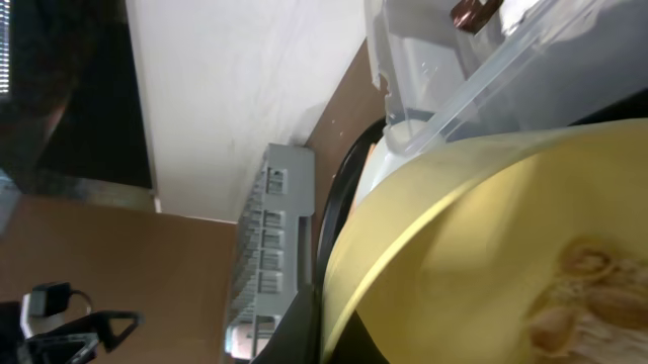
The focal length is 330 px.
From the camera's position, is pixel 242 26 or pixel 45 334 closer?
pixel 45 334

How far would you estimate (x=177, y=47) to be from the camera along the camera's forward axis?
583 mm

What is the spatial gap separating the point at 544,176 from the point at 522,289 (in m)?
0.048

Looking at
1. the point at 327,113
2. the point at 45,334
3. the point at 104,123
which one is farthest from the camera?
the point at 104,123

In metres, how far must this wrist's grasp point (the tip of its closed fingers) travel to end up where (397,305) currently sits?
0.043

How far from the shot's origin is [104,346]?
1.662ft

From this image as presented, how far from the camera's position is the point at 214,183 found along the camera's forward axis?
3.310 feet

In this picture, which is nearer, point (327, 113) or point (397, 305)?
point (397, 305)

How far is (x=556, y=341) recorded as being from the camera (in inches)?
4.92

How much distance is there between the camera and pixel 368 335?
0.064 meters

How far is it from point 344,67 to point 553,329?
1.873ft

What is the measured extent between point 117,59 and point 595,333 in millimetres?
763

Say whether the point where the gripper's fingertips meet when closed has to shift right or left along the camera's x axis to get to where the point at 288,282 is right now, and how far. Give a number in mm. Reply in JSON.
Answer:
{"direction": "left", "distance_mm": 57}

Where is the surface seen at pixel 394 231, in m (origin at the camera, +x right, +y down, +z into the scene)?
(0.016, 0.011, 0.071)

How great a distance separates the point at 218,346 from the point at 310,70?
0.901 m

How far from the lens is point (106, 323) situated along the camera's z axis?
1.673 feet

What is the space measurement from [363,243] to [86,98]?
851mm

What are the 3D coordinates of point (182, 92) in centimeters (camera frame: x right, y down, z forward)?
(-28.7, -18.3, 67.8)

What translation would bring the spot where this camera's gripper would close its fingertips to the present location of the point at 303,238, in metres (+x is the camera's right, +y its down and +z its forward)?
(-0.033, 0.073, 0.525)

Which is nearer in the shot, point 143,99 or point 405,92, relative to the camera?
point 405,92

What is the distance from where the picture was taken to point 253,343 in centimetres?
50.9

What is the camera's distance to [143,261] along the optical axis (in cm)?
109.7

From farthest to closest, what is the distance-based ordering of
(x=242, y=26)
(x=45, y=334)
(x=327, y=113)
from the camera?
(x=327, y=113) > (x=242, y=26) > (x=45, y=334)

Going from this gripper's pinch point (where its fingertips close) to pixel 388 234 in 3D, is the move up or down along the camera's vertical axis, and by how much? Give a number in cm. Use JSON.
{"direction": "up", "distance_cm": 2.3}

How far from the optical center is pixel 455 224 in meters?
0.121

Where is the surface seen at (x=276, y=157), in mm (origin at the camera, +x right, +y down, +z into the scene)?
(-93, -50, 690)

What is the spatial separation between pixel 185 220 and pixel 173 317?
1.096ft
